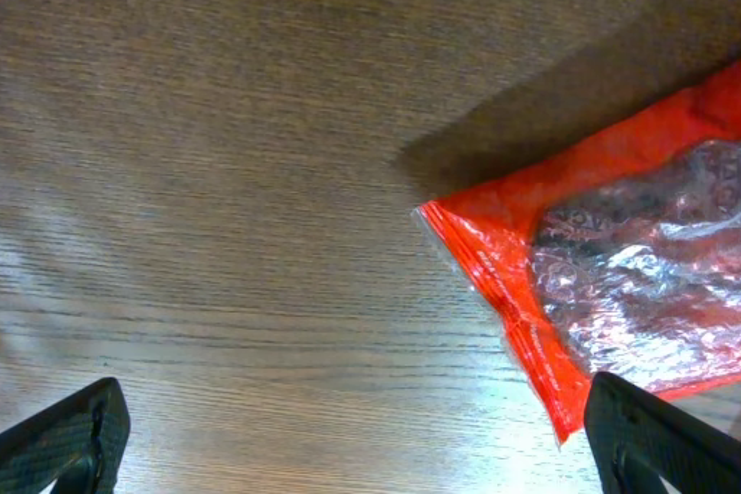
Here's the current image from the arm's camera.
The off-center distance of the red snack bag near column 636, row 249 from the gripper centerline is 3.3 inches to the right.
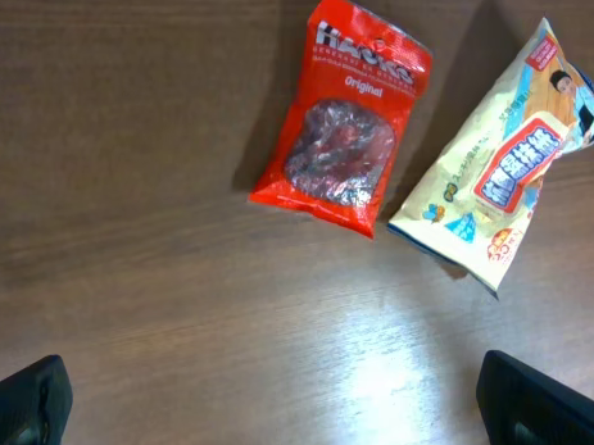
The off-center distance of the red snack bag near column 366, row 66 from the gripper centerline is 2.6 inches to the right.
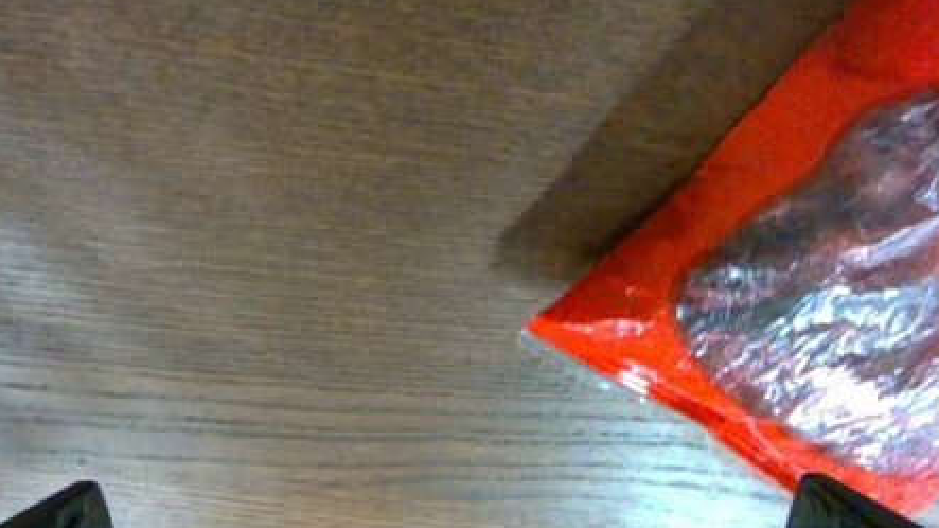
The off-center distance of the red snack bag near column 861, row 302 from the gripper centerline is 3.4 inches to the right.
